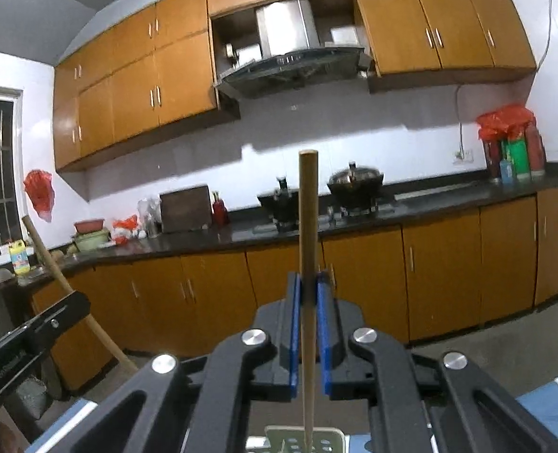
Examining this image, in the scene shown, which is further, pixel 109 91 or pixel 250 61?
pixel 109 91

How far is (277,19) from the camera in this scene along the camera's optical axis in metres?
1.437

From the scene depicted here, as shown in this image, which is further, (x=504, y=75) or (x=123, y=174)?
(x=123, y=174)

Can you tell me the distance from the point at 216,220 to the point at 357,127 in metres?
1.140

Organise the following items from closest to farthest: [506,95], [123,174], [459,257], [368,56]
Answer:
[459,257] < [368,56] < [506,95] < [123,174]

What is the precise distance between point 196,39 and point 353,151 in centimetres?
125.2

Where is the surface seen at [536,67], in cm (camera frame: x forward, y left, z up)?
(107.7, -160.8, 99.3)

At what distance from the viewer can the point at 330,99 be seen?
1772 mm

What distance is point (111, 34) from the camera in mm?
1609

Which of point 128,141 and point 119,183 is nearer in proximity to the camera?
point 128,141

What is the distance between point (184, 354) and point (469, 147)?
2.327 meters

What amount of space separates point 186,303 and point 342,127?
1454 millimetres

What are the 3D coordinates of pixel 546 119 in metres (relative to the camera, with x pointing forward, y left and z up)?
(1.171, -1.692, 0.663)

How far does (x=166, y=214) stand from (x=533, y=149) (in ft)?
8.567

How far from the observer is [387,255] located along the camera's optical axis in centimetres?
131.0

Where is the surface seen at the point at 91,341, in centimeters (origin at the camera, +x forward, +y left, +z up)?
(154.1, 125.9, -77.5)

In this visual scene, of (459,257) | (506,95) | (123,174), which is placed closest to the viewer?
(459,257)

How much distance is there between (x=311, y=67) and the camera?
4.795ft

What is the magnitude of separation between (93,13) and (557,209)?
3.658 m

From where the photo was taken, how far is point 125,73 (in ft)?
5.368

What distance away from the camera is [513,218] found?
1.132m

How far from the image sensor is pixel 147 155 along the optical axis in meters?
2.128

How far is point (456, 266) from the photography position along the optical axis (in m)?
1.248
